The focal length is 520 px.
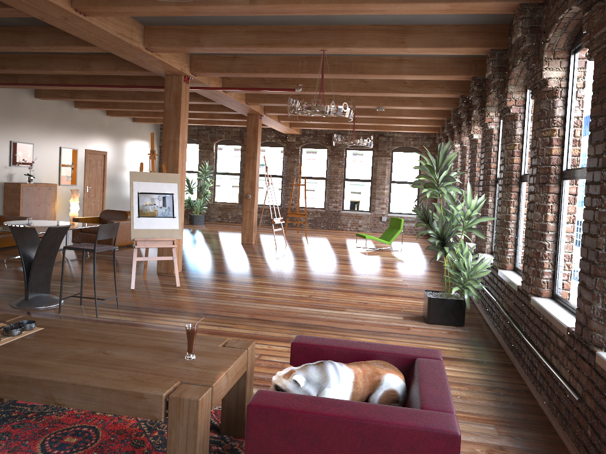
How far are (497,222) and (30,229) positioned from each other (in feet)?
17.7

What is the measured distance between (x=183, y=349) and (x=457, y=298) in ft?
12.8

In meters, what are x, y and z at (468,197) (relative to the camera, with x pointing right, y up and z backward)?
(1.80, 0.06, -5.69)

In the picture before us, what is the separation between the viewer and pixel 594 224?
9.92 ft

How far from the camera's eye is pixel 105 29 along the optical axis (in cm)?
573

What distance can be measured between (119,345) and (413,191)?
14.5m

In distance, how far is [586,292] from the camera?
309cm

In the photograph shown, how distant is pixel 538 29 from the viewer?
4361mm

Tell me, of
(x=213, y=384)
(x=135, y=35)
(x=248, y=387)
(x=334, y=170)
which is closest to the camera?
(x=213, y=384)

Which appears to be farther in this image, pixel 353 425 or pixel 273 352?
pixel 273 352

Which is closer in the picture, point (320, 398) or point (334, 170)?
point (320, 398)

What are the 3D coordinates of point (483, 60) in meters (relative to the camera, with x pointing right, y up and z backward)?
(2.49, 1.97, -7.22)

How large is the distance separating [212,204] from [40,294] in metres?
11.8

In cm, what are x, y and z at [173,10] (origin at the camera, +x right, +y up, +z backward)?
(-125, 186, -505)

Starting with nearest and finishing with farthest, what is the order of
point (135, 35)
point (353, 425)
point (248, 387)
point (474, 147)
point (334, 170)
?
point (353, 425) → point (248, 387) → point (135, 35) → point (474, 147) → point (334, 170)

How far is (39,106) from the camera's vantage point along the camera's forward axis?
12.0 meters

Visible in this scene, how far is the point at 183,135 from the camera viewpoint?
26.8 feet

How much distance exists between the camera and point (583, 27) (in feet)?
10.8

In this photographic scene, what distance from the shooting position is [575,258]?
3.83 meters

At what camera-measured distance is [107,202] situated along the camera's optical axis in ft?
49.2

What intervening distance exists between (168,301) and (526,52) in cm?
474

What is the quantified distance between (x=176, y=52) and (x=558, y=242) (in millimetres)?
5023

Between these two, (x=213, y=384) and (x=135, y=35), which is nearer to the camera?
(x=213, y=384)
